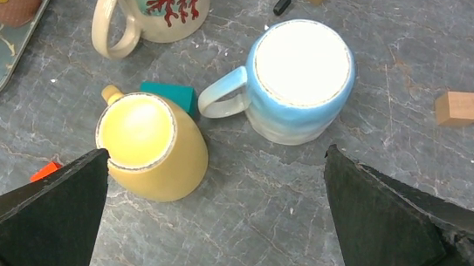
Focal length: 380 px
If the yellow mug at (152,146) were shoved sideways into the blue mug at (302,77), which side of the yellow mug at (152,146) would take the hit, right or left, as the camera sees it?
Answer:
right
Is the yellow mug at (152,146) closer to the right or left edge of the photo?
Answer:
left
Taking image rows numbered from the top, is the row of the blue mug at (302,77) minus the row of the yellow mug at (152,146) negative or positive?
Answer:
negative
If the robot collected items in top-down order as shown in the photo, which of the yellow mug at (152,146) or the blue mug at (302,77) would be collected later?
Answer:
the yellow mug
